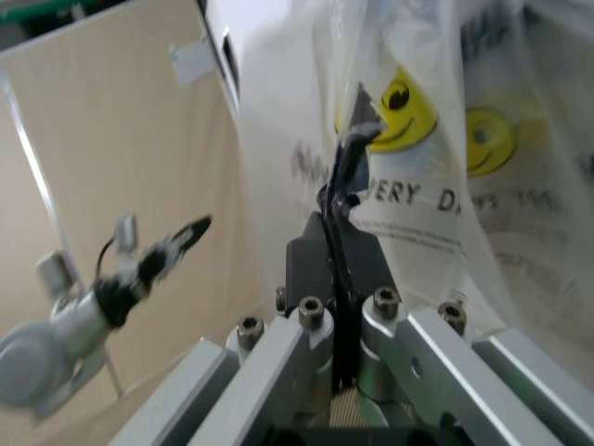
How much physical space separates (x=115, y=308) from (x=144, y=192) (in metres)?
1.966

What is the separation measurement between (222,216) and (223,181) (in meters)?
0.209

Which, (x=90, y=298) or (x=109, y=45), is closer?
(x=90, y=298)

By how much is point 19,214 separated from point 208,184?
4.149 ft

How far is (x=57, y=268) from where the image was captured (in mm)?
440

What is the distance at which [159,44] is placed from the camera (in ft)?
7.530

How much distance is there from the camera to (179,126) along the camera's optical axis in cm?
231.0

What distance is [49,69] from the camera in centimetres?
211.1

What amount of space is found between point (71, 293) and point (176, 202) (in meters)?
1.913

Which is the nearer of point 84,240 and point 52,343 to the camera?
point 52,343

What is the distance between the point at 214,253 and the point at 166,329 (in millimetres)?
536

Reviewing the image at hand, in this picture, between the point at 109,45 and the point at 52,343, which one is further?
the point at 109,45

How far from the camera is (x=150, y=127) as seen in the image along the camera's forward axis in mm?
2258

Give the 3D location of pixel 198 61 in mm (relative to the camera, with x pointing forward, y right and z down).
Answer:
(2363, -737, -964)

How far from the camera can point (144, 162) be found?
2235 millimetres

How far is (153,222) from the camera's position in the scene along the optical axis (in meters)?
2.228

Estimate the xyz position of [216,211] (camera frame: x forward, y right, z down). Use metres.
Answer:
(2.320, -0.578, -0.081)

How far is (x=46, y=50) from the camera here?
2.109 metres

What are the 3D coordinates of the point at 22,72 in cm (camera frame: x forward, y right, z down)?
(207.2, -185.6, -78.9)

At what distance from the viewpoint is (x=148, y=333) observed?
7.136 ft

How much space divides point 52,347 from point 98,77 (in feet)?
7.404
